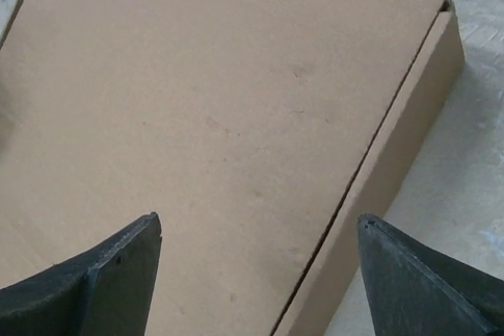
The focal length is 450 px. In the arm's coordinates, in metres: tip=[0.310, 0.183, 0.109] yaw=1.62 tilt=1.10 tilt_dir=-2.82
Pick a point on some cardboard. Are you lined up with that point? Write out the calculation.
Cardboard: pixel (221, 78)
Where the gripper would land if lowered straight down: (301, 217)
Error right in the picture ≈ -0.039 m
Error up in the picture ≈ 0.063 m
Picture right, in the arm's axes = (cos(yaw), sin(yaw)) = (cos(1.62), sin(1.62)) = (-0.049, 0.999)
Picture up, in the arm's axes = (-sin(yaw), cos(yaw)) = (-0.999, -0.049)
Move = error right × picture right + error up × picture up = -0.039 × (-0.049, 0.999) + 0.063 × (-0.999, -0.049) = (-0.061, -0.042) m
New position = tip + move = (0.310, 0.183) + (-0.061, -0.042) = (0.249, 0.141) m
Distance to move = √((-0.061)² + (-0.042)²) = 0.074 m
Lined up (within 0.02 m)? 0.074 ≥ 0.02, so no
